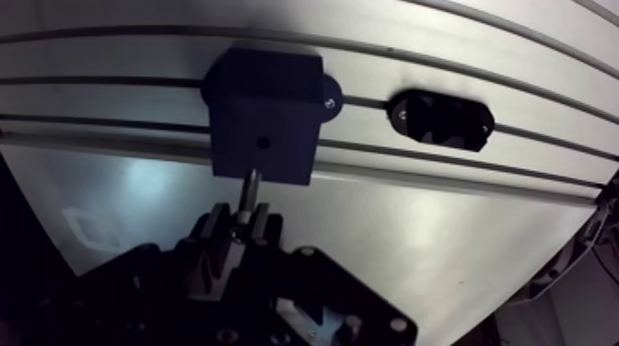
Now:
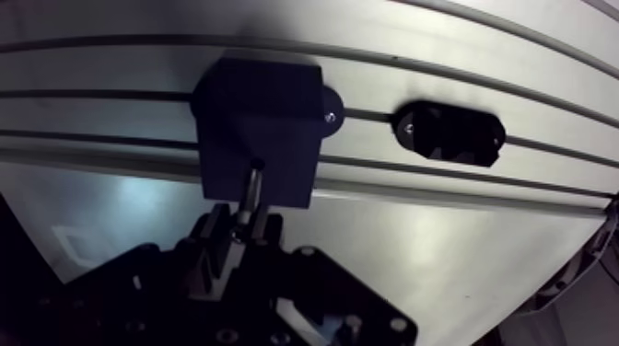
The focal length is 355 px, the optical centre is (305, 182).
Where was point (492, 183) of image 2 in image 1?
[483, 169]
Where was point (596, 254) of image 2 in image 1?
[587, 243]
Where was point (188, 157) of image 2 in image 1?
[199, 140]
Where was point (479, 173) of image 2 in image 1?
[470, 159]
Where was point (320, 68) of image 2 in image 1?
[320, 58]
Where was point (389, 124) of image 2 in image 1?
[384, 111]
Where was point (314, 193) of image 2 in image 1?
[314, 175]
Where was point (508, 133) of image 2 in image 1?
[497, 122]
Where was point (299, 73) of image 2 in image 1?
[302, 62]
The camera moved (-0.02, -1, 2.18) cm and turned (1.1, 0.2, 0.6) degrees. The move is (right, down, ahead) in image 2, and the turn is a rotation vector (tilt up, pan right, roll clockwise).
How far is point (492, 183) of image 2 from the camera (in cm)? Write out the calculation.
In image 1: (483, 169)
Lens distortion: too large to triangulate
Depth ≈ 32.3 cm
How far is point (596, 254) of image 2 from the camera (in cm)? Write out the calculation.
In image 1: (587, 243)
Lens distortion: too large to triangulate
Depth ≈ 37.9 cm
